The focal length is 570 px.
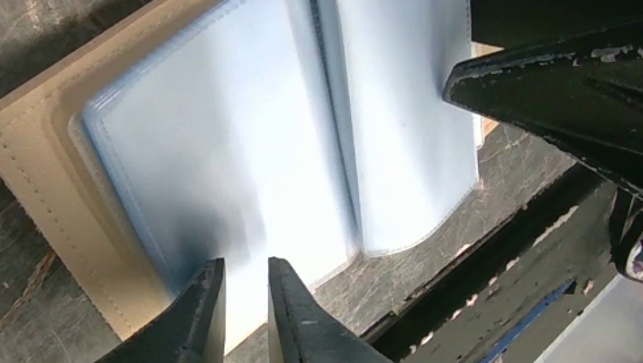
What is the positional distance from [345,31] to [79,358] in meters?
0.104

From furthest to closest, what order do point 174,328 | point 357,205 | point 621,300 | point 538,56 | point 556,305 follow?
1. point 621,300
2. point 556,305
3. point 357,205
4. point 538,56
5. point 174,328

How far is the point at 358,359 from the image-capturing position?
0.083 m

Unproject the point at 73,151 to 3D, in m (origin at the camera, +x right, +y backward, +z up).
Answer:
(-0.049, -0.109, 0.006)

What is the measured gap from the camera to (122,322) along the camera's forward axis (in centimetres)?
13.4

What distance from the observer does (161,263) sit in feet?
0.429

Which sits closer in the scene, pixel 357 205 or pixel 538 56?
pixel 538 56

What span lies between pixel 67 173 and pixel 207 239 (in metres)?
0.041

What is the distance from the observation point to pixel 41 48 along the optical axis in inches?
3.99

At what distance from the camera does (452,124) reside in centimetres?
19.1

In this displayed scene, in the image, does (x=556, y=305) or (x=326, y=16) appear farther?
(x=556, y=305)

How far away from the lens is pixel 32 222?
112mm

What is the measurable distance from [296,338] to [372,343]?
16.5 centimetres

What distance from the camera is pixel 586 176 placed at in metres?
0.336

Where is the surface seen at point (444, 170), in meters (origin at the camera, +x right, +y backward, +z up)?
(0.039, -0.194, 0.003)

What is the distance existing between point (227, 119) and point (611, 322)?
0.464 metres

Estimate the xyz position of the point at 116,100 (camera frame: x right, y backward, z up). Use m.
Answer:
(-0.040, -0.109, 0.016)

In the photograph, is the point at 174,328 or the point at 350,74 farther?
the point at 350,74

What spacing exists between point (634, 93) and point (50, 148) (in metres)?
0.130

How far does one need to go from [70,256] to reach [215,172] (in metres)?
0.038

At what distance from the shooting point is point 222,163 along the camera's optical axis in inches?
5.27

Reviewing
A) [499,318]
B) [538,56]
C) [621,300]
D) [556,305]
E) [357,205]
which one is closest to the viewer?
[538,56]

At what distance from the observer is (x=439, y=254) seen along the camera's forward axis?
244 millimetres
